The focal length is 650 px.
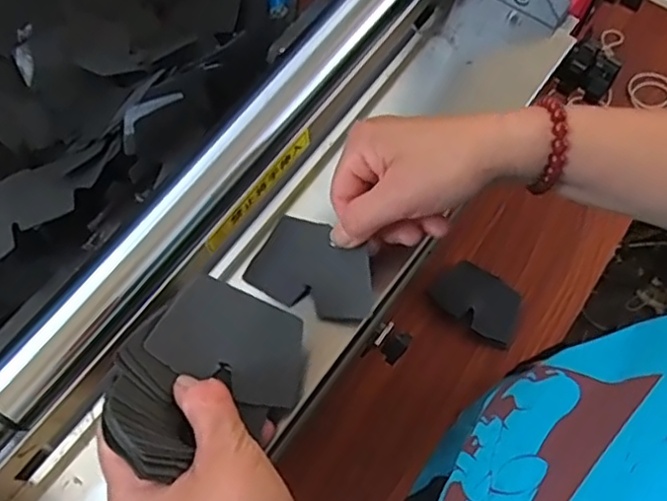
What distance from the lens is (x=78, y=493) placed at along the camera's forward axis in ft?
1.213

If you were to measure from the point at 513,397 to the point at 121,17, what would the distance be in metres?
0.452

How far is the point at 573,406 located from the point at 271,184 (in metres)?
0.223

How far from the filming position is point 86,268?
47.4cm

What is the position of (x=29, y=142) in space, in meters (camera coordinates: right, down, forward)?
(-0.250, -0.089, 0.534)

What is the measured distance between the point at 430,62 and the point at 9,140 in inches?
13.41

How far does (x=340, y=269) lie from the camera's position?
1.308 feet

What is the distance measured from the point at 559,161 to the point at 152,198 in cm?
29.8

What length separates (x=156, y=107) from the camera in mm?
445

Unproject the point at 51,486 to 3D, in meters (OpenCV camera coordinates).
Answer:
(-0.162, 0.136, 0.375)

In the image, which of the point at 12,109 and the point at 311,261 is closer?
the point at 311,261

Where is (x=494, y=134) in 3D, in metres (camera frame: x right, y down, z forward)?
(0.085, -0.061, 0.345)

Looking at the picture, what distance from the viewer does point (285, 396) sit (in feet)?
1.188

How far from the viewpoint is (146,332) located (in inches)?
13.13

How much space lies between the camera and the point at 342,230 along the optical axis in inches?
14.99

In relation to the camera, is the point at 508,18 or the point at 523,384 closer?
the point at 523,384

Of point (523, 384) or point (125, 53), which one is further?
point (125, 53)

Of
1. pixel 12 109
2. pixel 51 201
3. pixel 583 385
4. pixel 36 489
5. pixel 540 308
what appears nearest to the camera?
pixel 583 385

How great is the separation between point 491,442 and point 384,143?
16.6cm

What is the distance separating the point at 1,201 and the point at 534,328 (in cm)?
45.9

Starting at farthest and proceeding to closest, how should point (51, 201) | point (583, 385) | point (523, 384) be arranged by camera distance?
point (51, 201), point (523, 384), point (583, 385)

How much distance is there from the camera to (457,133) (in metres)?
0.345

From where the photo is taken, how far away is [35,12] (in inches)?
20.78
